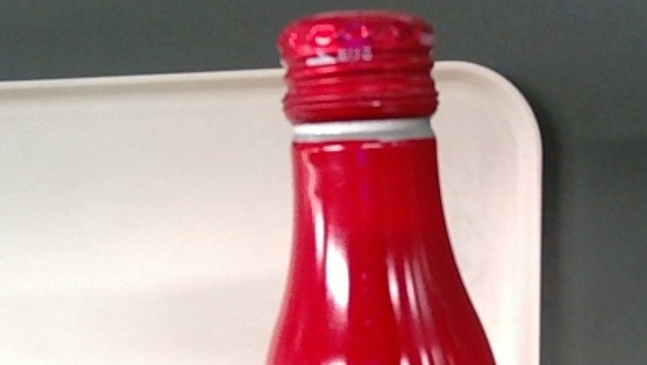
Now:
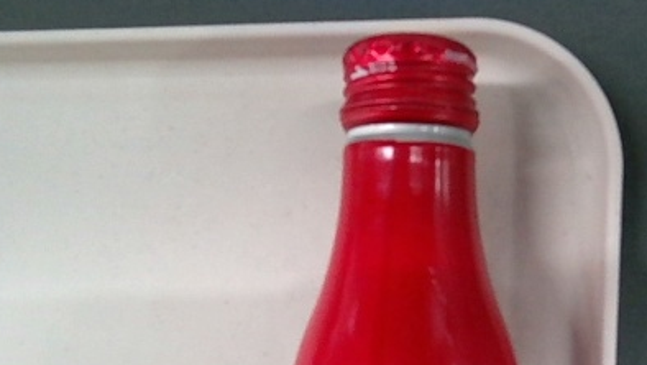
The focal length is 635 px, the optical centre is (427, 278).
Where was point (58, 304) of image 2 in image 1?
[211, 247]
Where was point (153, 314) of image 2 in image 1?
[274, 251]
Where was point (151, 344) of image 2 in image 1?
[274, 270]
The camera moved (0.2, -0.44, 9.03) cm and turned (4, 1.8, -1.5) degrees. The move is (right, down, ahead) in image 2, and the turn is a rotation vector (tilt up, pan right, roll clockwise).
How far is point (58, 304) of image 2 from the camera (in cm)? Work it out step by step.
In image 1: (211, 247)
Lens distortion: small
Corrected for the turn = (211, 247) rotated by (-4, -1.8, 1.5) degrees = (189, 285)
Parallax in x = 189 - 58 = 131 px
Pixels from centre = 189 - 427 = -238 px
Depth = (focal length * move right - pixels from centre * move ahead) / parallax = (635 * 0.2 - (-238) * 9.03) / 131 = (127 - (-2149.14)) / 131 = 2276.14 / 131 = 17.4 cm
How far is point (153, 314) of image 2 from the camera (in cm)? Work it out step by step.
In image 1: (274, 251)
Lens distortion: small
Corrected for the turn = (274, 251) rotated by (-4, -1.8, 1.5) degrees = (253, 291)
Parallax in x = 253 - 153 = 100 px
Pixels from centre = 253 - 427 = -174 px
Depth = (focal length * move right - pixels from centre * move ahead) / parallax = (635 * 0.2 - (-174) * 9.03) / 100 = (127 - (-1571.22)) / 100 = 1698.22 / 100 = 17.0 cm
